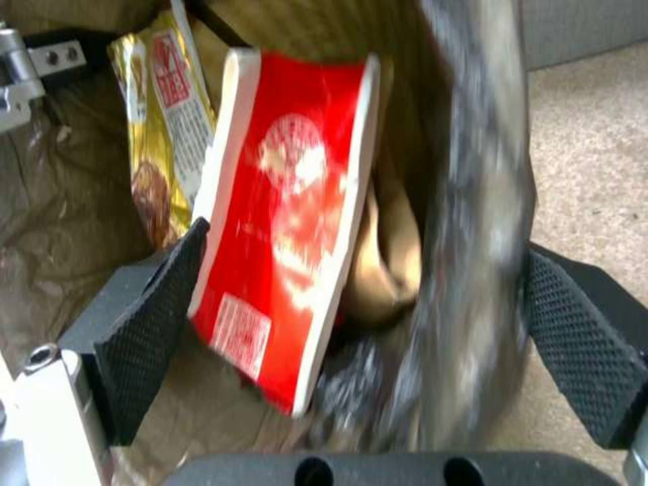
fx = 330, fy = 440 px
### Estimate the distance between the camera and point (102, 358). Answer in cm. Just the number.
6.7

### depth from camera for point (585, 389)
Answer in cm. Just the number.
8.0

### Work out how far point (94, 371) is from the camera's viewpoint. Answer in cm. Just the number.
6.7

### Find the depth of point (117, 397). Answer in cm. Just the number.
7.2

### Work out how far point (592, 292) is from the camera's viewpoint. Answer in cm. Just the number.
7.9

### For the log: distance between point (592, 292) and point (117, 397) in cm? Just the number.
11.3

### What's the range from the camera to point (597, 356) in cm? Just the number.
7.5

